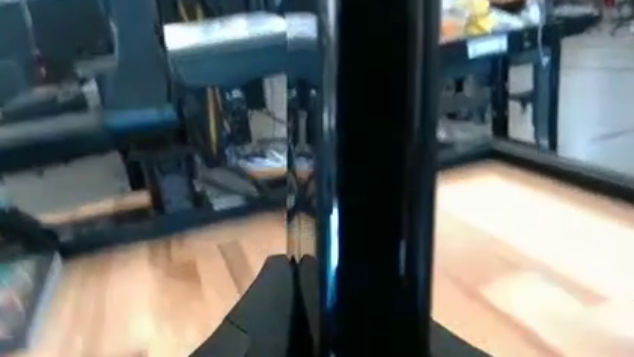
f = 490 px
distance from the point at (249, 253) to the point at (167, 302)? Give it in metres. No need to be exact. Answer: 0.09 m.
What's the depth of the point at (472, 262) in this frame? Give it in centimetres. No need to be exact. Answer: 38 cm.
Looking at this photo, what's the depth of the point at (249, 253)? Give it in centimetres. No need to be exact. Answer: 43 cm.
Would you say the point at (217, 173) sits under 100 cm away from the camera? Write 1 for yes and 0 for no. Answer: 1
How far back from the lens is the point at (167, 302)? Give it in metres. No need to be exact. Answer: 0.36 m.
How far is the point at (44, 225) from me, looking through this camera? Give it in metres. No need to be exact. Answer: 0.46 m.
